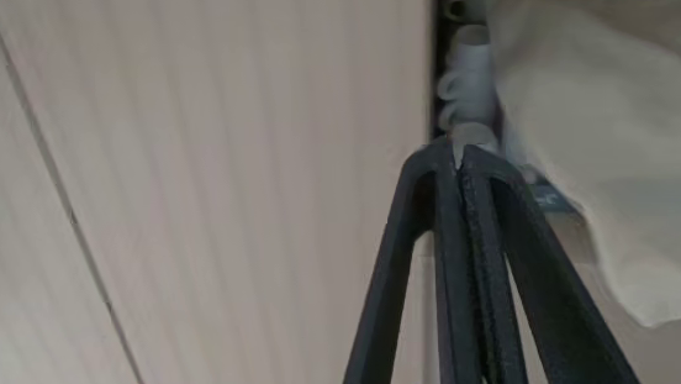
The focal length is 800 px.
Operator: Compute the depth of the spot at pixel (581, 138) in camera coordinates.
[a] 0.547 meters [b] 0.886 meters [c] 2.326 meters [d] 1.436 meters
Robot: b
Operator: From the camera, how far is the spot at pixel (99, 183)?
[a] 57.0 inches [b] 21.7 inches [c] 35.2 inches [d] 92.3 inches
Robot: c
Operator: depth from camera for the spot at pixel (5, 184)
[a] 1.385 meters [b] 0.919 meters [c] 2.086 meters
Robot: b
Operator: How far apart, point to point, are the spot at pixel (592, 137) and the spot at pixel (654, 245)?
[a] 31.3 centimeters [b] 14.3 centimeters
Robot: b
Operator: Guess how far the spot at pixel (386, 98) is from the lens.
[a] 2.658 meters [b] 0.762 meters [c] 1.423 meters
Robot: b
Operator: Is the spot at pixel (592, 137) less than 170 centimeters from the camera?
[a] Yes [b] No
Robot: a
